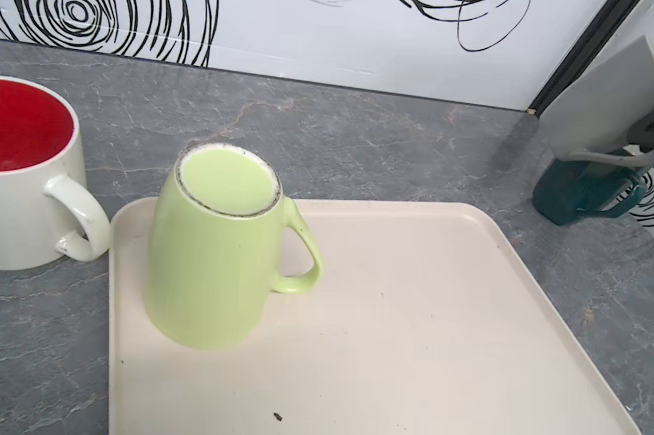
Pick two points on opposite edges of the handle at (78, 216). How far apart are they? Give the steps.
True size ≈ 5.3 cm
Edge pixels: (69, 177), (88, 260)
Size in the image = sqrt((88 - 69)^2 + (260 - 177)^2) = 85 px
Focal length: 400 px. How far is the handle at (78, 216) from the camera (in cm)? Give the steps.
Distance from the camera = focal length * true size / size in the image = 400 * 5.3 / 85 = 24.9 cm
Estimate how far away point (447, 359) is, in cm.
32.4
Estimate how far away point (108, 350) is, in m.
0.249
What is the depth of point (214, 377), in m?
0.258
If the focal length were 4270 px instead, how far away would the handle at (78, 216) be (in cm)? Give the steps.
Distance from the camera = focal length * true size / size in the image = 4270 * 5.3 / 85 = 266.2 cm
